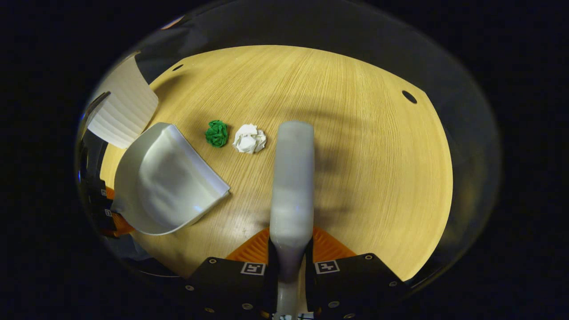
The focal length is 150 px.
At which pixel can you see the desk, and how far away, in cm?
(356, 146), 17.9 cm

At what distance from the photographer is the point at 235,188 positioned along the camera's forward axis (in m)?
0.175

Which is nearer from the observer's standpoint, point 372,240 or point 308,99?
point 372,240

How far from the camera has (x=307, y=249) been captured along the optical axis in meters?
0.097

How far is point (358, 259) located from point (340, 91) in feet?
0.882

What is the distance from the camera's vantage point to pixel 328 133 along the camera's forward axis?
7.39 inches

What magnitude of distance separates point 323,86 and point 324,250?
0.884 ft

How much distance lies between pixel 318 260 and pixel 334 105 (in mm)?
229

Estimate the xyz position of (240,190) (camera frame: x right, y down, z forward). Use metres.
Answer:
(-0.057, 0.040, 0.173)

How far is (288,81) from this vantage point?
8.78 inches

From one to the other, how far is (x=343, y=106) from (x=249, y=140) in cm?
16.0

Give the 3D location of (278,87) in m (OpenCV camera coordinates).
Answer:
(-0.012, -0.153, 0.220)

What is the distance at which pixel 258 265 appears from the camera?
0.067 metres

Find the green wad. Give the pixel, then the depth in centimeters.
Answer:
[216, 132], 18.3 centimeters

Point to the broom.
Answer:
(291, 177)

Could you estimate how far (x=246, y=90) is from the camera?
0.227 meters

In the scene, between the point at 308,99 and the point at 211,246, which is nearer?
the point at 211,246

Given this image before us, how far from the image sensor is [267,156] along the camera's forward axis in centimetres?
18.4

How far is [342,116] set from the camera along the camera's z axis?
195mm
